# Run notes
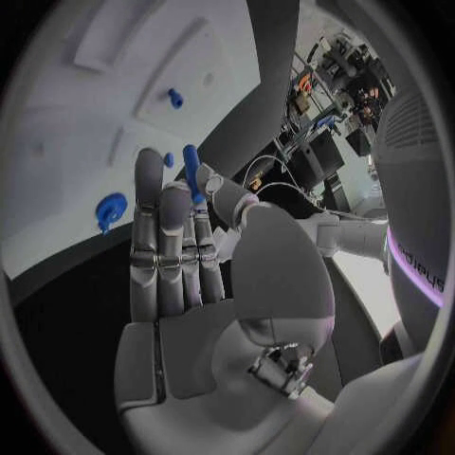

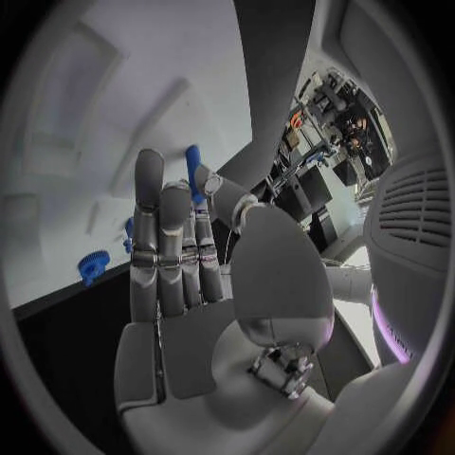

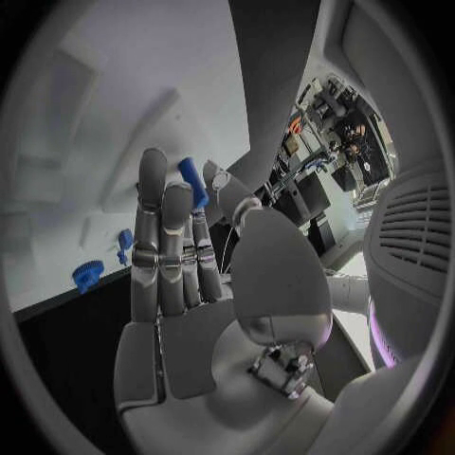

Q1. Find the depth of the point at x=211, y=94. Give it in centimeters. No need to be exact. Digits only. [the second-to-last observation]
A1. 9

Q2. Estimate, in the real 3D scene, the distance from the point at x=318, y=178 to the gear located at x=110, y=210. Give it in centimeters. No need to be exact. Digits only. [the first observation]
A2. 131

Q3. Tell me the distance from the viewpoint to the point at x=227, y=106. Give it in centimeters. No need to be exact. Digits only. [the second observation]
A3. 11

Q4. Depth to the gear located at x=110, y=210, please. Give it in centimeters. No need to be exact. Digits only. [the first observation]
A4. 17

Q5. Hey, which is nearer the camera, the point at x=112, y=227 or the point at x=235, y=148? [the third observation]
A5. point at x=112, y=227

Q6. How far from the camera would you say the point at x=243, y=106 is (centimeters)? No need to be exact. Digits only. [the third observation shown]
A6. 11

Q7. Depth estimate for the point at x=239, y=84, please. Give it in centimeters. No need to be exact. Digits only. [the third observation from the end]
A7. 16

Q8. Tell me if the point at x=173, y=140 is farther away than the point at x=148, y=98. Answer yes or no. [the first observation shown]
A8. yes

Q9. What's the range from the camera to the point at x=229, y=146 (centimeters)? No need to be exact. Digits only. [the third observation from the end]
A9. 35

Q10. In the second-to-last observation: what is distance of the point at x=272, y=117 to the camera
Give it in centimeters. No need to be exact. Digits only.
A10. 18

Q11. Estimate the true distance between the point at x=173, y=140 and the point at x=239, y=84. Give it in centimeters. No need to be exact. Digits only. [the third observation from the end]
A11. 13

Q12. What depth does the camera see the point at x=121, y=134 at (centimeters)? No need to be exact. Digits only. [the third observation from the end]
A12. 11

